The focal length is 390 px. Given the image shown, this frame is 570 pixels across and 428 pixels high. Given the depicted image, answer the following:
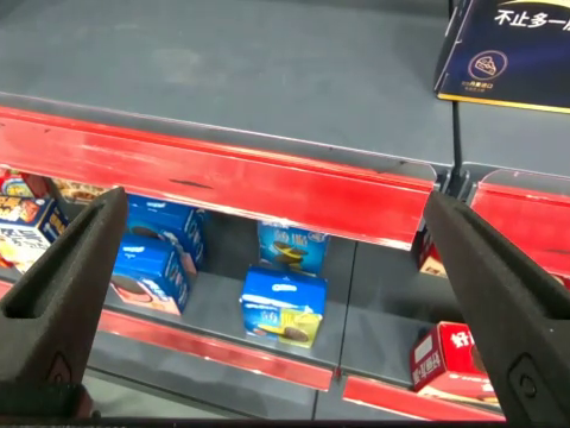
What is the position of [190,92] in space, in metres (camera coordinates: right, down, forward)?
(-0.059, -0.075, 0.235)

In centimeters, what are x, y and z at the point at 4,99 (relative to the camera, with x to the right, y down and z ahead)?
(-17.8, -7.3, 23.0)

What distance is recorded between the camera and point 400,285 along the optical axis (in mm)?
633

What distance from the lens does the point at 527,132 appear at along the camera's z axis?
0.219 metres

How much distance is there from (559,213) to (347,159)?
106 millimetres

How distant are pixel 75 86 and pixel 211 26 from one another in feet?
0.343

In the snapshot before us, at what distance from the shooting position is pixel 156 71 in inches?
9.68

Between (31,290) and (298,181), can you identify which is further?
(298,181)

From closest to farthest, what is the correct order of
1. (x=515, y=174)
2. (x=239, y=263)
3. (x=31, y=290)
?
1. (x=31, y=290)
2. (x=515, y=174)
3. (x=239, y=263)

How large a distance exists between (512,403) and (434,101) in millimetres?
186

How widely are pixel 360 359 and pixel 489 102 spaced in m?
0.438

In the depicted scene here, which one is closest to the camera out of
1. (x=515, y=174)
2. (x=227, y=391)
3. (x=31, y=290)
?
(x=31, y=290)

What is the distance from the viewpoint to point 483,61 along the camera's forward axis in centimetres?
21.3

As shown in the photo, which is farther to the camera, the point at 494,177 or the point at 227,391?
the point at 227,391

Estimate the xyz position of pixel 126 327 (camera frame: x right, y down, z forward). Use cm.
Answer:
(-26.0, 18.6, 61.3)

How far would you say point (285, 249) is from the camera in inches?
23.13

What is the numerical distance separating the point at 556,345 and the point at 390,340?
548mm

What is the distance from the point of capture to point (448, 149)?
0.212 meters

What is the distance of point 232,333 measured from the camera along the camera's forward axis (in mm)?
583

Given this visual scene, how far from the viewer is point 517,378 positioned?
0.084 m

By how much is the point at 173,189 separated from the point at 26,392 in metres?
0.188

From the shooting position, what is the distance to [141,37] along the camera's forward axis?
0.875 feet
